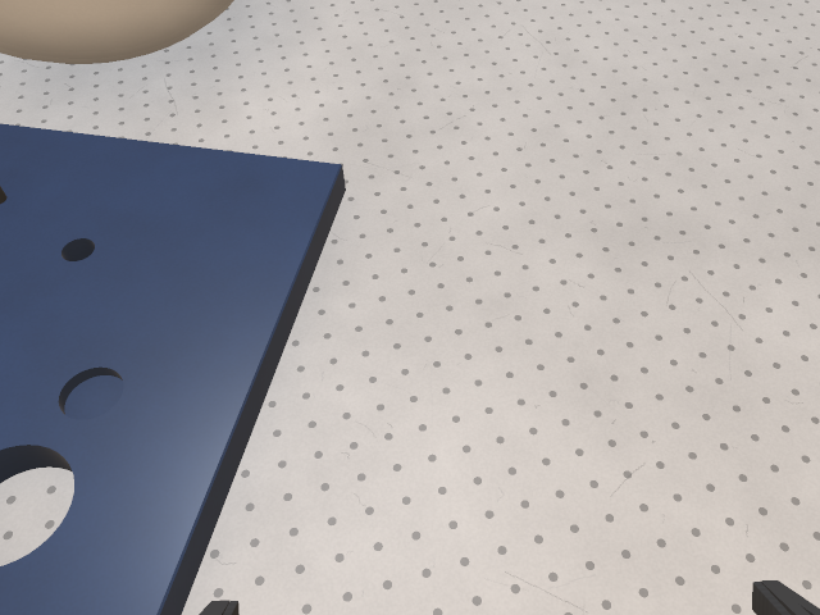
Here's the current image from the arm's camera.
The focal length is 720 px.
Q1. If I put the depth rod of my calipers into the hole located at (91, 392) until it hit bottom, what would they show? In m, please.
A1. 0.004

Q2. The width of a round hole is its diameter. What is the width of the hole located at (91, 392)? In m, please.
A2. 0.016

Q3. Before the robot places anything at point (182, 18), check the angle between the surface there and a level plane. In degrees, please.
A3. 56

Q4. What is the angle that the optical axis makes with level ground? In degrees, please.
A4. 51

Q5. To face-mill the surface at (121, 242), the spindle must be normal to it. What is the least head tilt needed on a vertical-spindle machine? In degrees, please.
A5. 0

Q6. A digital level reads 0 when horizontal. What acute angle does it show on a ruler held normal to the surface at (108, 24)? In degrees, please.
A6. 23

